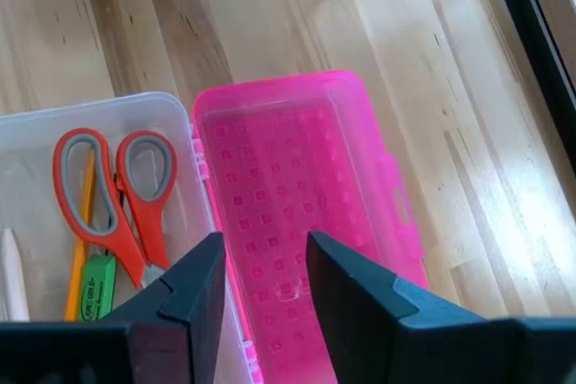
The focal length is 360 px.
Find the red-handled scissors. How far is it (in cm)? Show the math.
Location: (115, 238)
Endpoints: (59, 202), (161, 210)
Size in the image = √((161 − 59)² + (210 − 202)²) = 102 px
Real size ≈ 6.0 cm
Depth = focal length × real size / size in the image = 360 × 6.0 / 102 = 21.2 cm
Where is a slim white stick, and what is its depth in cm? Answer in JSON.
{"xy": [16, 283], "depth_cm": 21.4}
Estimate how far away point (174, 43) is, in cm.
27.7
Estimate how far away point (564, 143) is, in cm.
36.5
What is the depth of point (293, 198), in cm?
27.1
